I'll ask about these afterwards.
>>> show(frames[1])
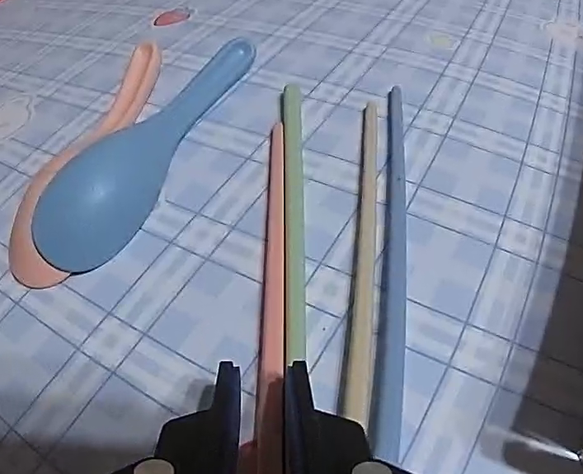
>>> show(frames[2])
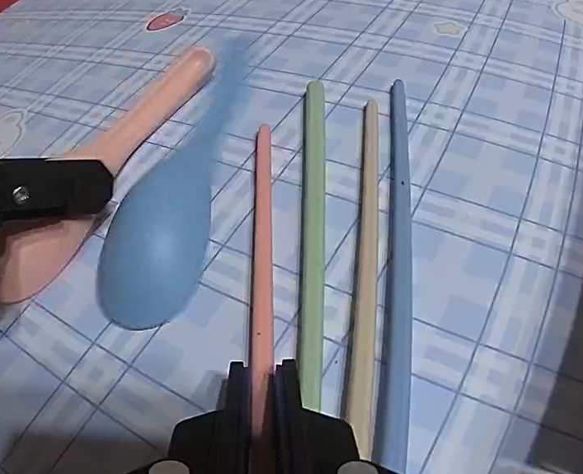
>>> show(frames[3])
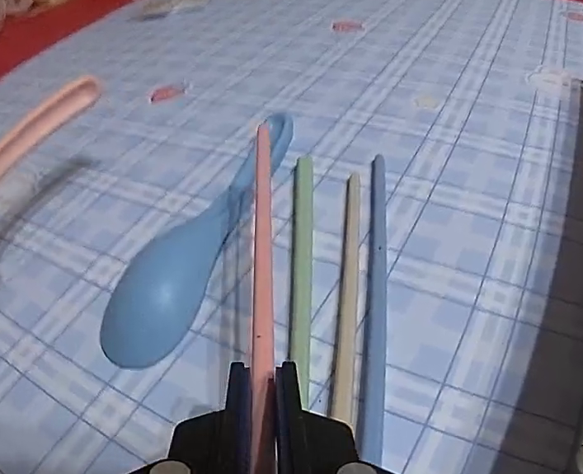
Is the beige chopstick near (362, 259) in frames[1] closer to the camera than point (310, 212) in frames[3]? yes
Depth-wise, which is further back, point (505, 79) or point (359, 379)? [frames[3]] point (505, 79)
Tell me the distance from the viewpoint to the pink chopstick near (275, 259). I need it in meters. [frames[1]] 0.167
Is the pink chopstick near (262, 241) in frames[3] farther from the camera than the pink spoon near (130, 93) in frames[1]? no
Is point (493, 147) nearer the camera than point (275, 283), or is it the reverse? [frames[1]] point (275, 283)
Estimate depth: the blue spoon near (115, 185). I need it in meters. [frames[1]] 0.172
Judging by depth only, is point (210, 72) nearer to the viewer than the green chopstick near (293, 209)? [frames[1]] no
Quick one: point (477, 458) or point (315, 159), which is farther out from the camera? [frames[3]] point (315, 159)
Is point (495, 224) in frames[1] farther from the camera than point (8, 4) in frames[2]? no
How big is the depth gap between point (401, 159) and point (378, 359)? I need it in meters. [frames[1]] 0.056
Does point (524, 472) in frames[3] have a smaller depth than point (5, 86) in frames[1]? yes
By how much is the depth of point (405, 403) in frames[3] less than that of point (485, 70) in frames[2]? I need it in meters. 0.066
